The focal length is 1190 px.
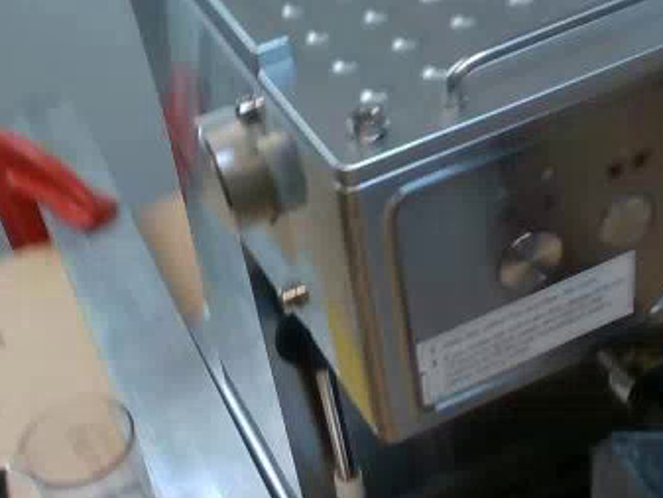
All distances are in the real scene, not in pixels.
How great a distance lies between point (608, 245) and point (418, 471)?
226mm

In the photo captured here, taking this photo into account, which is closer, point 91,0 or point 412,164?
point 412,164

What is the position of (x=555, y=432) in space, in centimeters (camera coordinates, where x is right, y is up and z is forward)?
(10.4, -8.5, 56.0)

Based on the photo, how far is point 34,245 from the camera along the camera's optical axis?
817 mm

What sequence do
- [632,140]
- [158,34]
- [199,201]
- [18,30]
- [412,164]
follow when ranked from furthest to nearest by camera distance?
1. [18,30]
2. [199,201]
3. [158,34]
4. [632,140]
5. [412,164]

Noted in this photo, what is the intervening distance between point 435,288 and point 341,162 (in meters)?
0.048

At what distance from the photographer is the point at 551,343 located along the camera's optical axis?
0.352 metres

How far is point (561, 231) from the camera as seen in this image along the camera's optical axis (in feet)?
1.076

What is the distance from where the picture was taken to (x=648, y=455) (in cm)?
11.1

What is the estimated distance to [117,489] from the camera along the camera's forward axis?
51.7 centimetres

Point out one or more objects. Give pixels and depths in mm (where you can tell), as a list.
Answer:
- espresso machine (461, 18): 333 mm
- measuring glass (83, 479)

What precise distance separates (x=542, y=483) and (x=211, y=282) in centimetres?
17.6

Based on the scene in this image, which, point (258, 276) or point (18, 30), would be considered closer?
point (258, 276)

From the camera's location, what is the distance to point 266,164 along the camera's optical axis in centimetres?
36.1

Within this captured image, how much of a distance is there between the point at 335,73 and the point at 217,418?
317 mm

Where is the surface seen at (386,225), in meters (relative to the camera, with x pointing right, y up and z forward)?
(0.014, 0.006, 0.302)

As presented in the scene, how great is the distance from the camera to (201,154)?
1.238 feet

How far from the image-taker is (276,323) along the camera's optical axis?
0.465m
